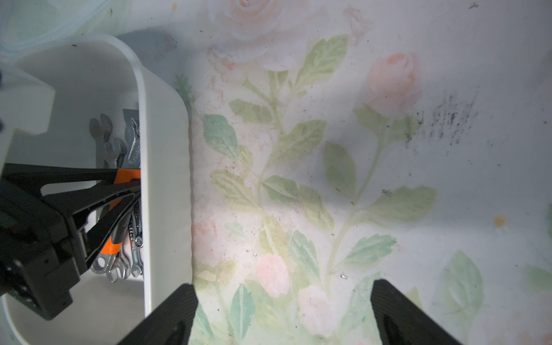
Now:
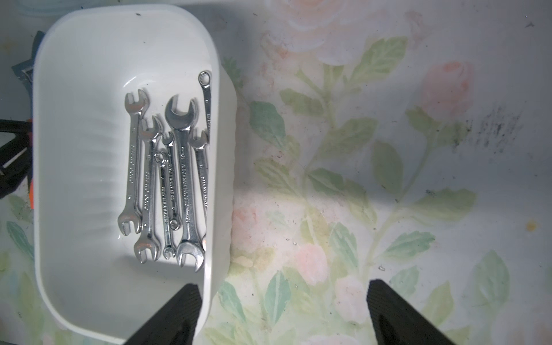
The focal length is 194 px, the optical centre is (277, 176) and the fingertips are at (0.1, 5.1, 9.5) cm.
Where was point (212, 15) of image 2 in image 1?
[163, 37]
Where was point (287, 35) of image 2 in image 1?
[232, 47]
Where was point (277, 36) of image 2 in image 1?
[223, 49]
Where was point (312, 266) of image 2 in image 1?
[274, 278]
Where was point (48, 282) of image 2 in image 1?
[17, 316]
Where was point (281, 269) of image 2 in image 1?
[243, 282]
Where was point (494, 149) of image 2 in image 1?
[450, 140]
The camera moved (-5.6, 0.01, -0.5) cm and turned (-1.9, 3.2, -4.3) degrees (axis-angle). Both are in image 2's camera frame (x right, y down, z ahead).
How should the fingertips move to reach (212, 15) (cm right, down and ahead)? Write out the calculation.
In image 1: (163, 37)
Lens distortion: small
Without the rotation = (163, 37) rotated by (1.9, -3.2, 4.3) degrees = (156, 13)
Shift in x = 156 - 212 = -56 px
Pixels from centre = 156 - 277 = -121 px
Depth = (focal length * move right - pixels from centre * move ahead) / shift = (194 * (-5.6) - (-121) * (-0.5)) / (-56) = (-1086.4 - 60.5) / (-56) = -1146.9 / (-56) = 20.5 cm
Right of the camera ≈ -6.8 cm
Down from the camera ≈ -15.9 cm
Offset = (right, down, depth) - fingertips = (-6.8, -15.9, 20.5) - (0.1, 5.1, 9.5) = (-6.9, -21.0, 11.0) cm
Would the fingertips close on that exact spot? no
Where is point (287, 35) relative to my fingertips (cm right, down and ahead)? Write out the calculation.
In image 1: (232, 47)
Lens distortion: small
Without the rotation = (232, 47) rotated by (1.9, -3.2, 4.3) degrees = (230, 32)
Shift in x = 230 - 287 = -57 px
Pixels from centre = 230 - 277 = -47 px
Depth = (focal length * move right - pixels from centre * move ahead) / shift = (194 * (-5.6) - (-47) * (-0.5)) / (-57) = (-1086.4 - 23.5) / (-57) = -1109.9 / (-57) = 19.5 cm
Right of the camera ≈ 1.0 cm
Down from the camera ≈ -13.3 cm
Offset = (right, down, depth) - fingertips = (1.0, -13.3, 19.5) - (0.1, 5.1, 9.5) = (0.9, -18.4, 10.0) cm
Would the fingertips close on that exact spot? no
